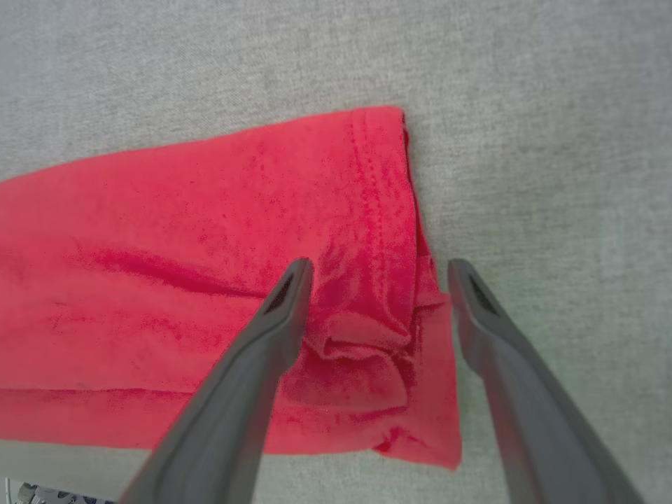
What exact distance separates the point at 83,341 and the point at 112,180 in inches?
2.83

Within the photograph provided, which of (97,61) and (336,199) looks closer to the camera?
(336,199)

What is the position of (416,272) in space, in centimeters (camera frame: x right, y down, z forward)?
(2.8, 0.7, 11.7)

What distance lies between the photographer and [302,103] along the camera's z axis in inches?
5.20

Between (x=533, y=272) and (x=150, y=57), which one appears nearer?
(x=533, y=272)

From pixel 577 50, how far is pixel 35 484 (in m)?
0.355

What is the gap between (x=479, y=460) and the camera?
12.8 centimetres

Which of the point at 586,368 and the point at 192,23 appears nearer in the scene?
the point at 586,368

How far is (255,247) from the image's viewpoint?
0.448 feet

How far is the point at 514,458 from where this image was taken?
61 mm

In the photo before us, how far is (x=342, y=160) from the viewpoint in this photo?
4.65 inches

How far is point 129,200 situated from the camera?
5.85 inches

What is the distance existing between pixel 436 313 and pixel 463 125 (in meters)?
0.066

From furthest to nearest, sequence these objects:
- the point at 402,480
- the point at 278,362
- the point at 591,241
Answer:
the point at 402,480 > the point at 591,241 > the point at 278,362

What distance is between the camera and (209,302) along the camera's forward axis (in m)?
0.143

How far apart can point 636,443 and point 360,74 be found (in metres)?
0.164

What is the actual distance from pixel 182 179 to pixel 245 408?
0.104m

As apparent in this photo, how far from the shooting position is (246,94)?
0.139 metres

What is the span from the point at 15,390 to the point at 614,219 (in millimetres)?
278

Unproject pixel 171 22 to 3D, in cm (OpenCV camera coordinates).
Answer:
(-7.0, -9.8, 15.0)

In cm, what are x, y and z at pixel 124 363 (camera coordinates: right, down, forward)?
(-9.0, 4.7, 15.4)

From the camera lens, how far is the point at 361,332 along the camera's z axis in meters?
0.121

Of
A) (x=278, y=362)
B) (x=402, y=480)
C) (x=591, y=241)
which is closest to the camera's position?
(x=278, y=362)
